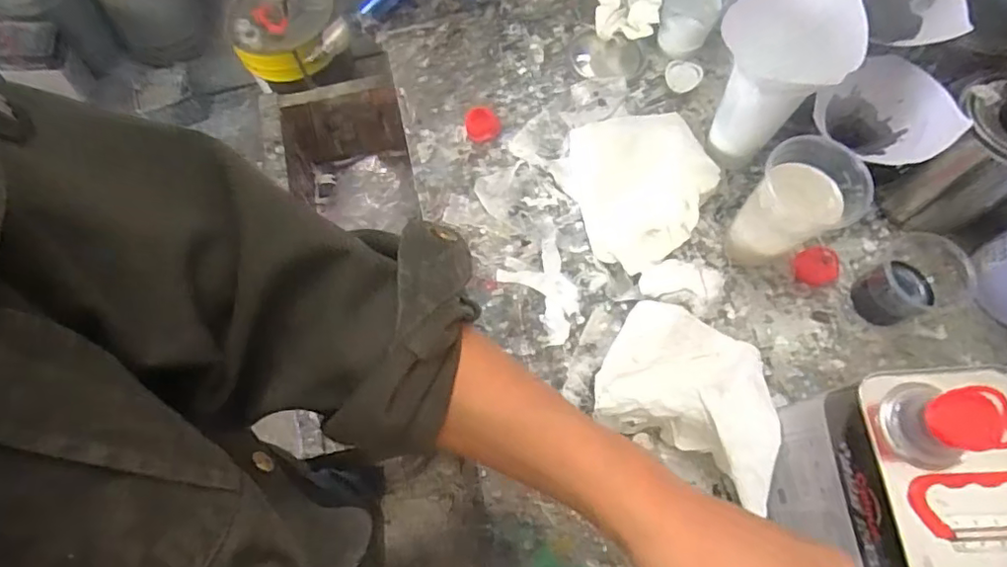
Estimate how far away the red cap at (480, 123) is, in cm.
68.7
